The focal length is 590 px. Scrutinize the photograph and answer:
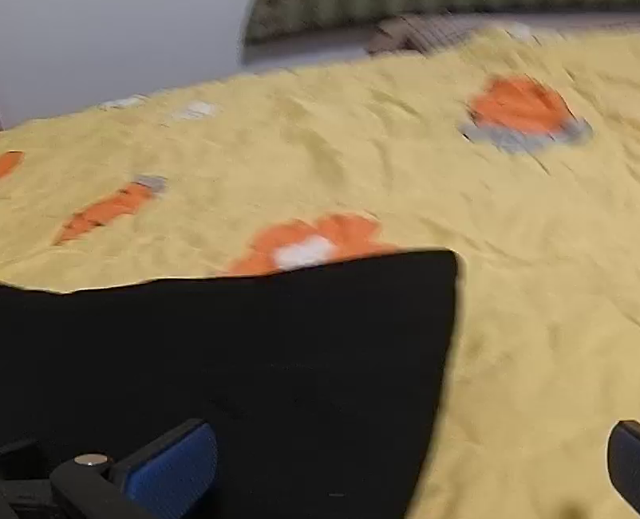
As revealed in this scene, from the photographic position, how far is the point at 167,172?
0.473 m

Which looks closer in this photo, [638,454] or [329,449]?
[638,454]

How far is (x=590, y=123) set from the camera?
0.412 m

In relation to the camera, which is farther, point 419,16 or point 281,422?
point 419,16

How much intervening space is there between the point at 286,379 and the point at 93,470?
0.118 meters

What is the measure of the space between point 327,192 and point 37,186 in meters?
0.311

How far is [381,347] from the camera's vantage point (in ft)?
0.682

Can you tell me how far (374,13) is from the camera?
4.164ft

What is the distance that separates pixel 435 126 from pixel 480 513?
34.9 centimetres

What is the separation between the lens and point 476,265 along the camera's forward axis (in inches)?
10.95

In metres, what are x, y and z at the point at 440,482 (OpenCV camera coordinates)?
(0.037, 0.071, 0.176)

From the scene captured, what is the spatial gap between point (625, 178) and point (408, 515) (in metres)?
0.269

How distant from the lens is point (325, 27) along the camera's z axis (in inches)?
50.75

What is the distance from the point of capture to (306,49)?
1345 mm

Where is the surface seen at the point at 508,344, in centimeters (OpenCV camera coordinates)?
(7.6, 3.4, 22.8)

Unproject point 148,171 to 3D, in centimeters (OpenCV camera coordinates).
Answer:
(-14.7, -7.4, 48.5)

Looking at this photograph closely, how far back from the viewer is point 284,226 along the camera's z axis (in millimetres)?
349

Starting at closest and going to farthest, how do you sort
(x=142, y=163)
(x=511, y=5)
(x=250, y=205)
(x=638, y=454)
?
(x=638, y=454), (x=250, y=205), (x=142, y=163), (x=511, y=5)

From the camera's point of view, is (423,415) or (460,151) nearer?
(423,415)

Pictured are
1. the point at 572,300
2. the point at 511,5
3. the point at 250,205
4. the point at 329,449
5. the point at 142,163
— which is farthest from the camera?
the point at 511,5

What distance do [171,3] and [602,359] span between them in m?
1.366

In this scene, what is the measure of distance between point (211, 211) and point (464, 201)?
6.54 inches

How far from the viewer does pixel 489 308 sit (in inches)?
9.84
